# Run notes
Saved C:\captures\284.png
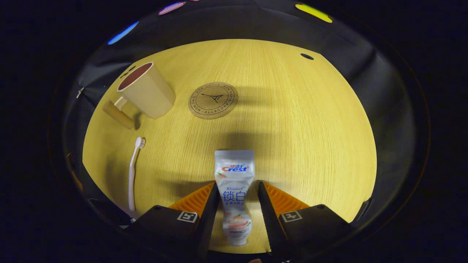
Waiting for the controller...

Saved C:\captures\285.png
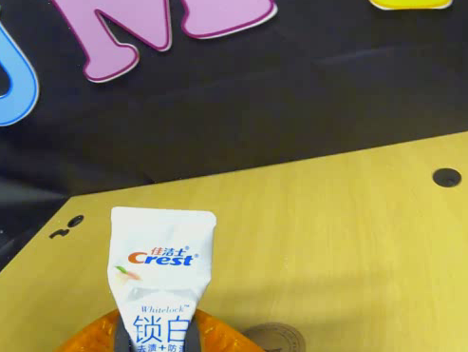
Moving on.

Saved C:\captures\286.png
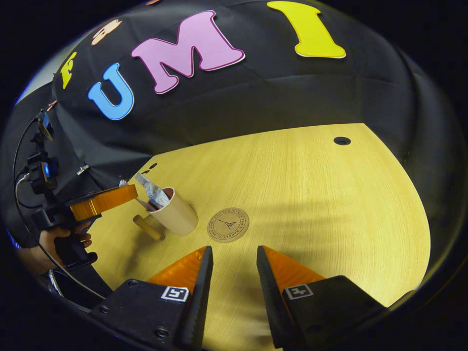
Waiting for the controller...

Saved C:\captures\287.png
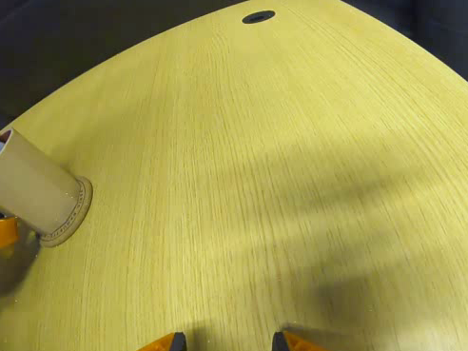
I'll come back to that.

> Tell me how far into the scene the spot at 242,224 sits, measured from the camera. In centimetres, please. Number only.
19.0
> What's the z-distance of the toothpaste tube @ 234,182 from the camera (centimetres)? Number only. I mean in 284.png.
12.2
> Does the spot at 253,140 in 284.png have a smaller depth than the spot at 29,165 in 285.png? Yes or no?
Yes
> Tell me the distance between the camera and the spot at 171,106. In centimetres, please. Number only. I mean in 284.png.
19.3
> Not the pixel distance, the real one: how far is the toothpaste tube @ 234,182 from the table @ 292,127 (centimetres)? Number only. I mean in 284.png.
12.8
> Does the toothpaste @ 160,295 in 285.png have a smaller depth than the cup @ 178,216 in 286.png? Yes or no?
Yes
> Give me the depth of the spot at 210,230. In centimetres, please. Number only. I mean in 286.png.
29.3
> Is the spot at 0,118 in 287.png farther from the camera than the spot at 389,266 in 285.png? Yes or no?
Yes
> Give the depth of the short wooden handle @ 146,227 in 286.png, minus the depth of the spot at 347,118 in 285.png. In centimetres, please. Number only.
-24.7
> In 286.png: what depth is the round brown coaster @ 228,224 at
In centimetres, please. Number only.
28.8
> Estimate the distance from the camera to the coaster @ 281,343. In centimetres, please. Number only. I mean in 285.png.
29.3
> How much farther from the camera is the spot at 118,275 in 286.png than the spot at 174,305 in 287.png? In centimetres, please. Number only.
7.9
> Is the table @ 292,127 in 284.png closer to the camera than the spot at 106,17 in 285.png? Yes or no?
Yes
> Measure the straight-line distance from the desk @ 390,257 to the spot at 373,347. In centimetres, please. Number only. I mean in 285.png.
13.3
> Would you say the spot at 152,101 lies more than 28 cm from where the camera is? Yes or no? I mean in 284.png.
No
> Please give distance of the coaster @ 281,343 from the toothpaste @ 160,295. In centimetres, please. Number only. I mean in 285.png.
25.2
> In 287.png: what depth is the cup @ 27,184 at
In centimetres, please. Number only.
22.4
